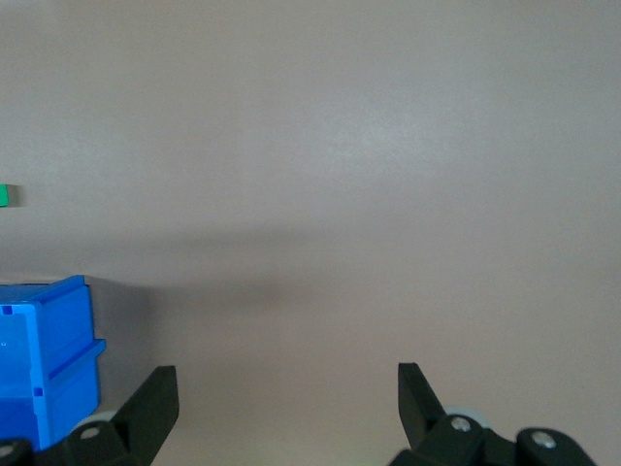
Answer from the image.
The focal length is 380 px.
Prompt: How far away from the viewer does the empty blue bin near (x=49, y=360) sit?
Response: 52.5 centimetres

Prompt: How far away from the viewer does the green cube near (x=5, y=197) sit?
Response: 60.9 centimetres

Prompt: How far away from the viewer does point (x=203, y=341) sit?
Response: 65.0 centimetres

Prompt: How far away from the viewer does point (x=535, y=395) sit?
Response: 64.9 centimetres

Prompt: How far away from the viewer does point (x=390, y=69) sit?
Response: 57.2 centimetres

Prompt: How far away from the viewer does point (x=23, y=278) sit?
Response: 64.1 centimetres

